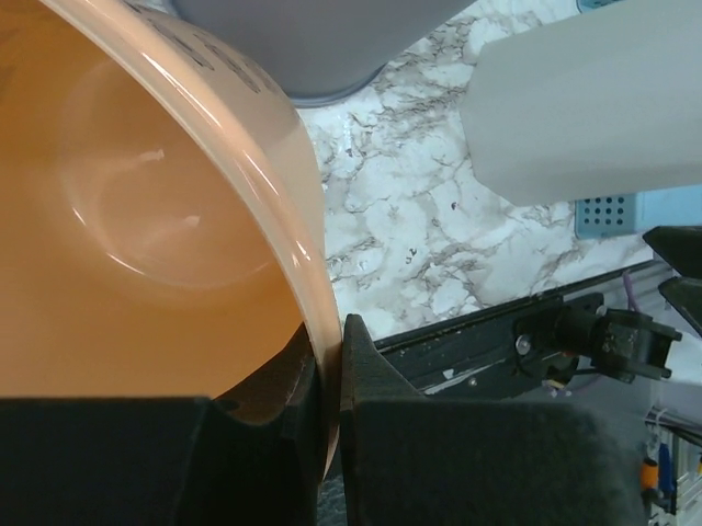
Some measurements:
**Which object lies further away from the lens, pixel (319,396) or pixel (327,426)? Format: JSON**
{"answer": "pixel (319,396)"}

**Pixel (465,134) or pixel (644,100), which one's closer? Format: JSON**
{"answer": "pixel (644,100)"}

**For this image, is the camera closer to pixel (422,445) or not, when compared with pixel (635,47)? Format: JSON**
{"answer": true}

